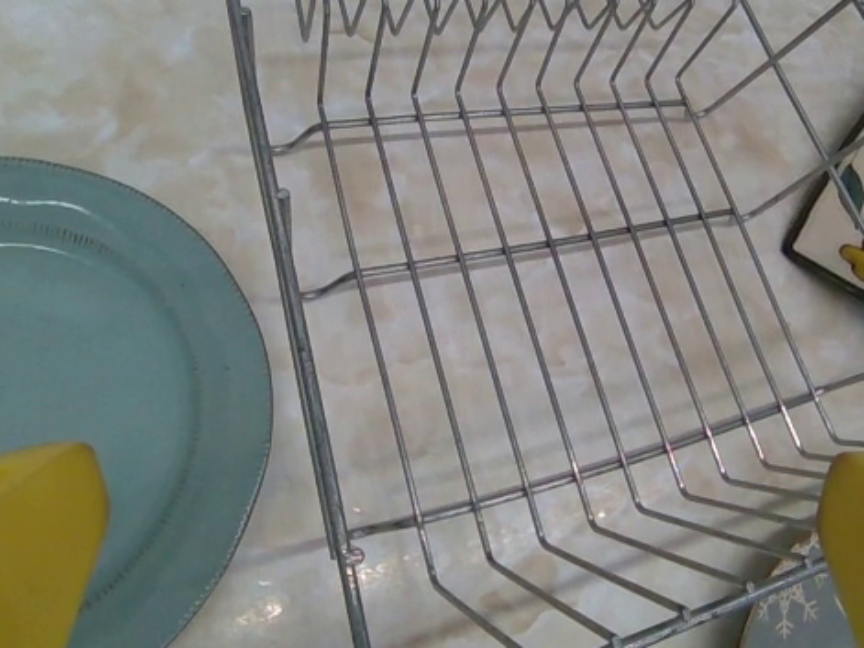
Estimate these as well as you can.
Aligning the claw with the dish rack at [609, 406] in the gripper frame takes 7.6 cm to the right and 17.7 cm down.
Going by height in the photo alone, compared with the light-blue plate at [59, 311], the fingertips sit lower.
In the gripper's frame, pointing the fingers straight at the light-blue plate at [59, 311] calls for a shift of 17.0 cm to the left and 9.5 cm down.
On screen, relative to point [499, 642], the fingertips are higher.
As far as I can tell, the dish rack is 37.1 cm from the camera.
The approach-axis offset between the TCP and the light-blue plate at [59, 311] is 18.5 cm.
